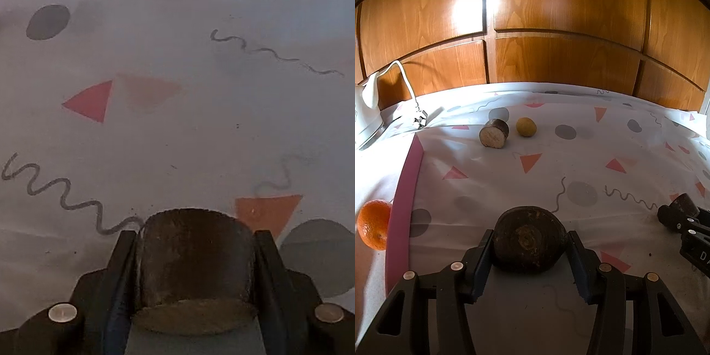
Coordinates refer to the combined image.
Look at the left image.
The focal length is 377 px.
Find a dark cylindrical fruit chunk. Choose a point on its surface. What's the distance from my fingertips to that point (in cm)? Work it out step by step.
Where the fingertips would meet: at (197, 243), depth: about 12.9 cm
Dark cylindrical fruit chunk: at (195, 265), depth: about 9.2 cm
Forward = object depth - fingertip depth = 9.2 - 12.9 = -3.7 cm
Right of the fingertips: about -0.1 cm
Down from the fingertips: about -0.5 cm
Total distance = sqrt(forward^2 + right^2 + down^2) = sqrt((-3.7)^2 + (-0.1)^2 + (-0.5)^2) = 3.7 cm
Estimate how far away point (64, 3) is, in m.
0.223
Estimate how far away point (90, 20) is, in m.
0.213
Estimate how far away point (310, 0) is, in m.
0.207
